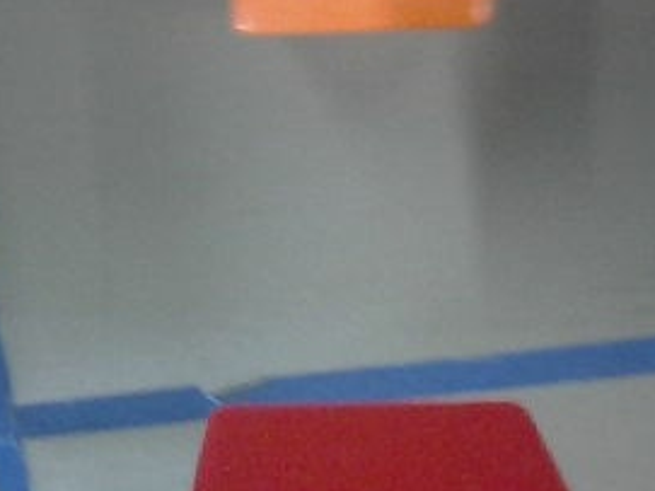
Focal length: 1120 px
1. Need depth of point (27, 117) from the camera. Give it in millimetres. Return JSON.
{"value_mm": 272}
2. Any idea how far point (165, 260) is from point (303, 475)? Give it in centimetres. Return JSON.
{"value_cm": 13.8}
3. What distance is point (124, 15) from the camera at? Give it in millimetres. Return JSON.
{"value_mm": 264}
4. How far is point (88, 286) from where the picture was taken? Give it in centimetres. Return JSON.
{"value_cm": 28.3}
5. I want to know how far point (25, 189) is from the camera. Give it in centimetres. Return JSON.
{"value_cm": 27.7}
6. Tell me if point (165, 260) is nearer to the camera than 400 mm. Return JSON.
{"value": true}
